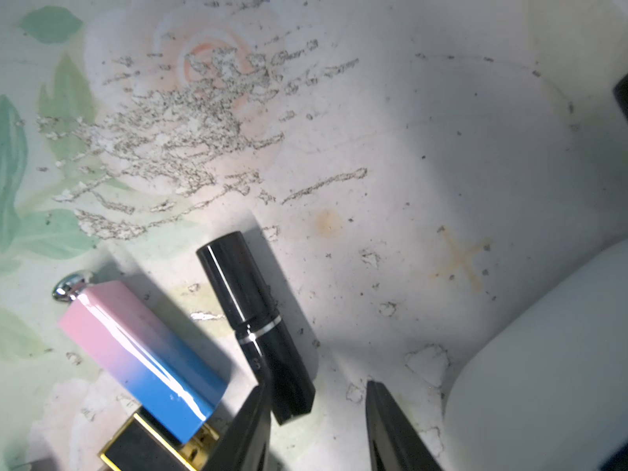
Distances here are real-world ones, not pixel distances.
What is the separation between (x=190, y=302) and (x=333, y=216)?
0.076 meters

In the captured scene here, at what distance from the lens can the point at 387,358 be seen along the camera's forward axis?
0.404 feet

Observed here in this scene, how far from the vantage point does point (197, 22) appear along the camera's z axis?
120 millimetres

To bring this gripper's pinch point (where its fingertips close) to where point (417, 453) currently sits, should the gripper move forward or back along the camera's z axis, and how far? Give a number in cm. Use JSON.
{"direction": "back", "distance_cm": 3.2}

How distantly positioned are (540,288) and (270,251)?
127 millimetres

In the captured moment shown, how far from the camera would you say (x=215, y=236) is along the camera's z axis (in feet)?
0.398

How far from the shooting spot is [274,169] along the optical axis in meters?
0.121

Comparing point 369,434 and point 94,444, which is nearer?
point 369,434

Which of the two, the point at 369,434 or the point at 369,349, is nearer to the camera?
the point at 369,434

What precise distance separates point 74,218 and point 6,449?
0.353 ft

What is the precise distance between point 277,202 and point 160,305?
0.232ft

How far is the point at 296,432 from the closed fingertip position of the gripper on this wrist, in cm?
4.5

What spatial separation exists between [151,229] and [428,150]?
13.1 cm

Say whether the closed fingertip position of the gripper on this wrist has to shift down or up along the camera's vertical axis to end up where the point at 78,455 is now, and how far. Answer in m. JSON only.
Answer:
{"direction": "down", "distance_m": 0.044}

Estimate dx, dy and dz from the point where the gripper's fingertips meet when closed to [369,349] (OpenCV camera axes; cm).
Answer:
(2.6, -0.3, 2.9)

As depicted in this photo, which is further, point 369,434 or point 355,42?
point 355,42

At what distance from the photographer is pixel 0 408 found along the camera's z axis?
0.120m

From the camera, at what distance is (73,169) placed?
0.393 feet

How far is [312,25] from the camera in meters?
0.121

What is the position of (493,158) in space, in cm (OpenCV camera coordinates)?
(8.2, -3.3, 12.4)

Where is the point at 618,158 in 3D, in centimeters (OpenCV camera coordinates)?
(14.0, -3.3, 12.5)

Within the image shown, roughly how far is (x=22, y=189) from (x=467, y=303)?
211 mm

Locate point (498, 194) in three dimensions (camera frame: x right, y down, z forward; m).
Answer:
(0.085, -0.017, 0.124)

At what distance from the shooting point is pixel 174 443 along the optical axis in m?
0.103

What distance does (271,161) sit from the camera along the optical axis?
12.1cm
